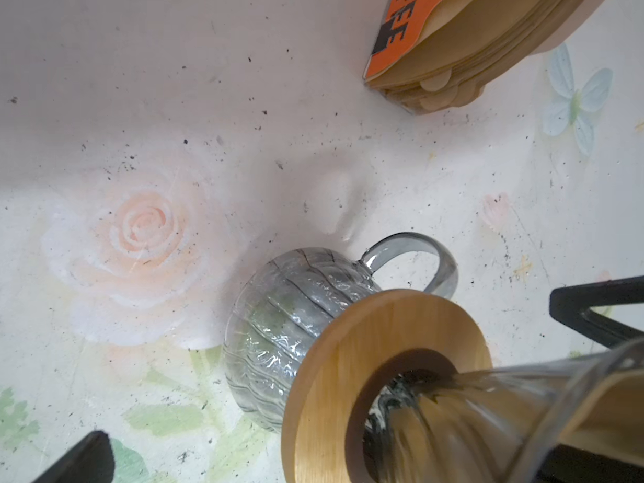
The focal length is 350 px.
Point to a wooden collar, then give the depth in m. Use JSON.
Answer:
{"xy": [328, 395], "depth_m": 0.123}

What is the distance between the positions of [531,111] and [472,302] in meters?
0.170

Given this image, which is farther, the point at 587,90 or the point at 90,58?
the point at 587,90

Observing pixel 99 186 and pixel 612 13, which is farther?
pixel 612 13

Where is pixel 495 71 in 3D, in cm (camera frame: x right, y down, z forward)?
(10.6, -9.8, 23.5)

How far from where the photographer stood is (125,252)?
7.19 inches

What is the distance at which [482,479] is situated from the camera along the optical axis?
7.2 centimetres

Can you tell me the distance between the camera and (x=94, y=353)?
17.8 centimetres

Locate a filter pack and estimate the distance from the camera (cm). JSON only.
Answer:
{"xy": [479, 21], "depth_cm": 21.5}

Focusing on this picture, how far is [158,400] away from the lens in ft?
0.642

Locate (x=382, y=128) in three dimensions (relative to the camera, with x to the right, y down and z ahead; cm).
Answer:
(4.2, -7.6, 26.1)

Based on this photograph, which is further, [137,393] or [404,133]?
[404,133]

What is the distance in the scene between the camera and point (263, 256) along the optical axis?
0.731ft

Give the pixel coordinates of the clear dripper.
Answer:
(474, 439)

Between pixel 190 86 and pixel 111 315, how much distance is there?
127 millimetres

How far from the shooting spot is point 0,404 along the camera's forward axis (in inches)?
6.23

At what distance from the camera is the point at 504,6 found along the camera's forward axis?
0.211 meters

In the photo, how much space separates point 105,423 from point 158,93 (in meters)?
0.173

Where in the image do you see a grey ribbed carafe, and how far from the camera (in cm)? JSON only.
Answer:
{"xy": [286, 324], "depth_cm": 17.4}

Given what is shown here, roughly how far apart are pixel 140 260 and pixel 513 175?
12.40 inches

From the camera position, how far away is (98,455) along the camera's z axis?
0.082 metres
